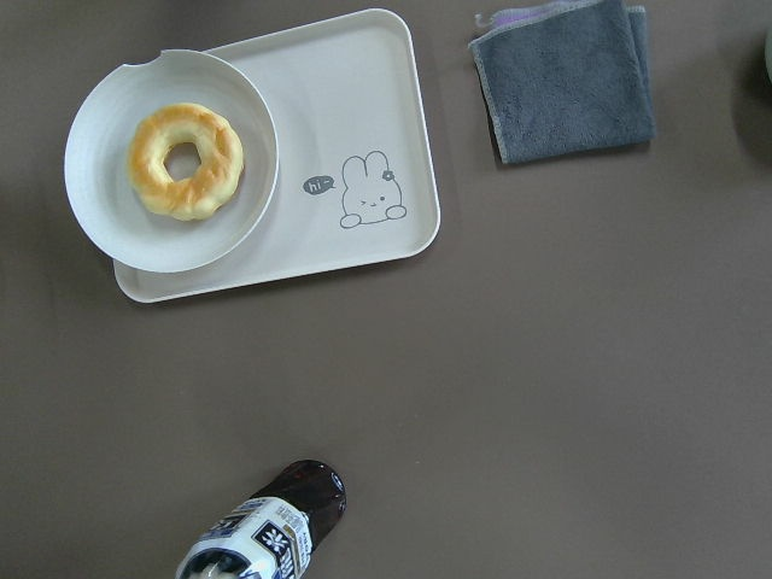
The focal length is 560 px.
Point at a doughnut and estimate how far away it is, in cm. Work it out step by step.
Position in the image: (155, 181)
Edge pixels: (168, 216), (202, 105)
Size in pixels = sqrt((202 - 168)**2 + (216 - 105)**2) = 116 px
Real size ~ 10.1 cm
Distance from the camera = focal length * real size / size in pixels = 560 * 10.1 / 116 = 48.8 cm
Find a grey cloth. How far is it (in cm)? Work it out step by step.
Position in the image: (566, 79)
Edge pixels: (481, 91), (648, 64)
Size in pixels = sqrt((648 - 481)**2 + (91 - 64)**2) = 169 px
Real size ~ 13.3 cm
Distance from the camera = focal length * real size / size in pixels = 560 * 13.3 / 169 = 44.1 cm
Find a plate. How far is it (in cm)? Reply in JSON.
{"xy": [103, 181], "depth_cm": 51.8}
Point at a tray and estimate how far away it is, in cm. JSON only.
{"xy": [363, 109], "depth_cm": 49.4}
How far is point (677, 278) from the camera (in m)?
0.44
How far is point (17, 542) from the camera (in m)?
0.54
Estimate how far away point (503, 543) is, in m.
0.46
